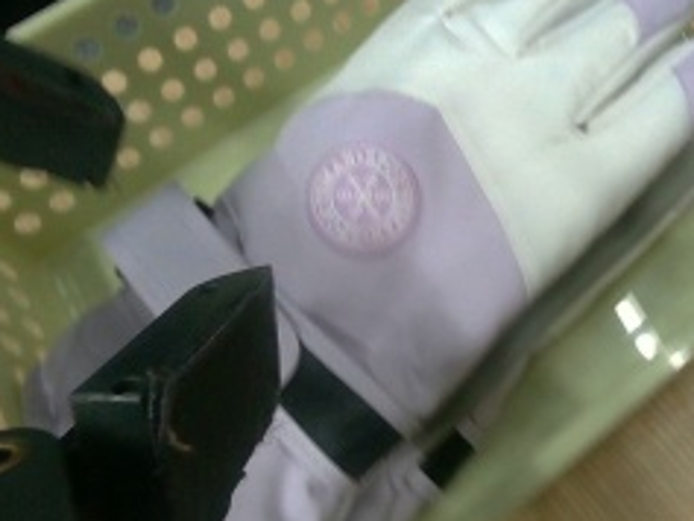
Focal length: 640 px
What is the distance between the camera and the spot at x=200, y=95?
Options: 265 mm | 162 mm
265 mm
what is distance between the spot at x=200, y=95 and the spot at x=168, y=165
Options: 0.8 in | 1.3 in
1.3 in
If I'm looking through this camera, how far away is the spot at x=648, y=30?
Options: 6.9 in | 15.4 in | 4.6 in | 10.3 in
6.9 in
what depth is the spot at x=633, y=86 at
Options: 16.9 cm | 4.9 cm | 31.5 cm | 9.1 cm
16.9 cm
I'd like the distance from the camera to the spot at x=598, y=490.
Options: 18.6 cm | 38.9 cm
18.6 cm
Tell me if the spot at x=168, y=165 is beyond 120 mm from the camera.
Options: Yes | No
Yes
